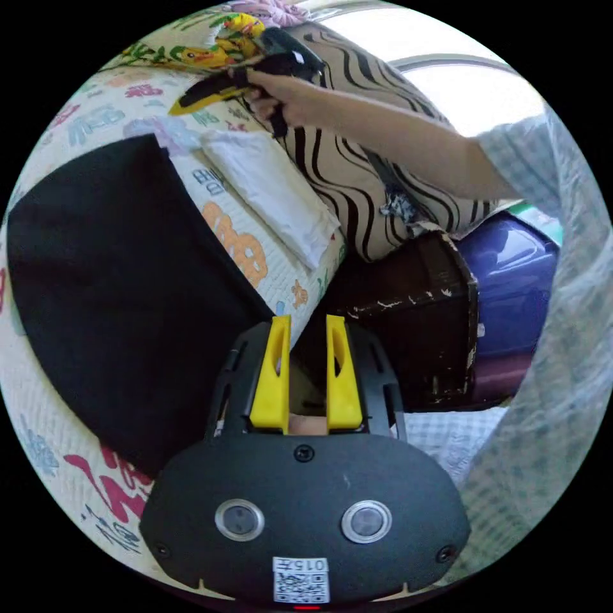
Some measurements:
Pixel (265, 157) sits 37 centimeters from the camera.
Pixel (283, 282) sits 37 centimeters from the camera.
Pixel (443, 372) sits 54 centimeters from the camera.
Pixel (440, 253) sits 47 centimeters from the camera.
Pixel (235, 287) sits 27 centimeters from the camera.
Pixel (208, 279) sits 23 centimeters from the camera.
